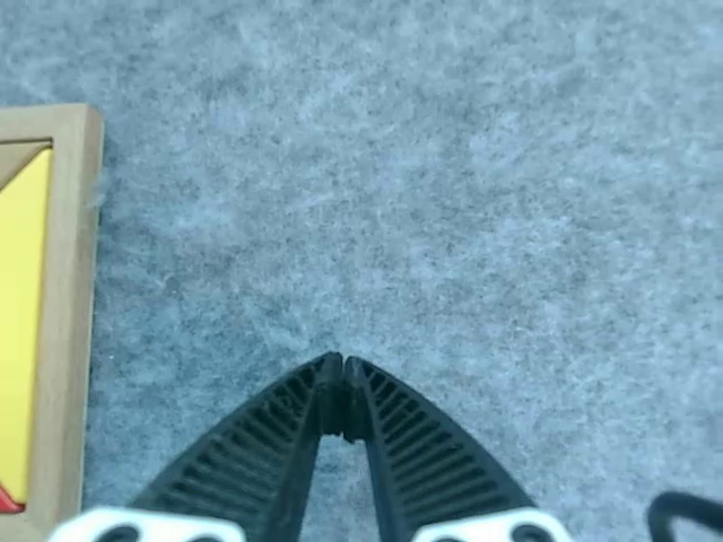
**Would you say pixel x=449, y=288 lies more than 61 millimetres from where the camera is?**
Yes

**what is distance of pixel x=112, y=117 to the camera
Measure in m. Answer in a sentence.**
The z-distance from the camera to pixel x=112, y=117 is 0.155 metres.

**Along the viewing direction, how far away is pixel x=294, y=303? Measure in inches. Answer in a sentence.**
The distance from the camera to pixel x=294, y=303 is 5.6 inches.

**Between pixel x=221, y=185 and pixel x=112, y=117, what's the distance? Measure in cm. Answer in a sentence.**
The distance from pixel x=221, y=185 to pixel x=112, y=117 is 4.2 centimetres.

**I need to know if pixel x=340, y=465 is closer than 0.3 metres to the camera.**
Yes

